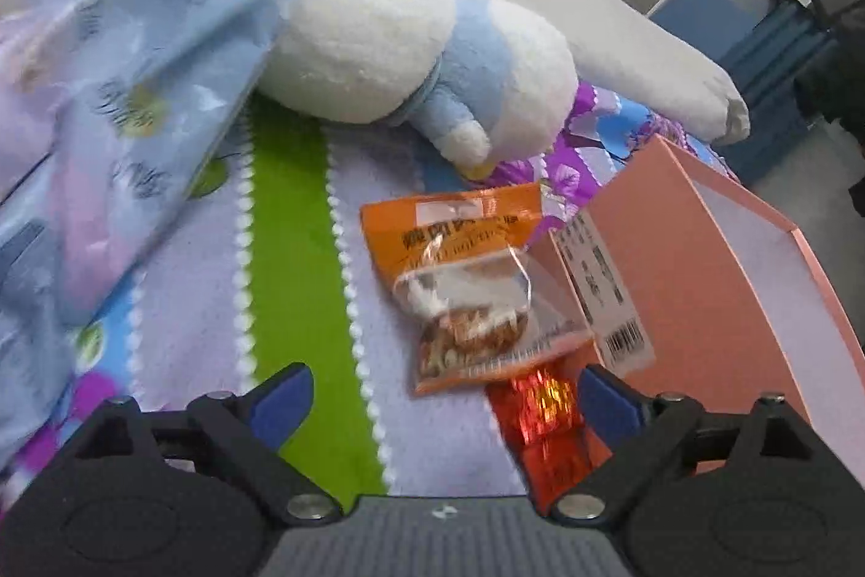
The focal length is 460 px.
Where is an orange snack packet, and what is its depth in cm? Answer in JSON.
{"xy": [449, 255], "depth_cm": 20.8}
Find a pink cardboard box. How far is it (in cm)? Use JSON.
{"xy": [705, 296], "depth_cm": 17.9}
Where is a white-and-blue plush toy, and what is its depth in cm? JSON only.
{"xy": [377, 41], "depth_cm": 18.6}
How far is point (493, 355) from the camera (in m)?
0.194
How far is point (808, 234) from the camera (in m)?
1.794
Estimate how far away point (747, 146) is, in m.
1.944
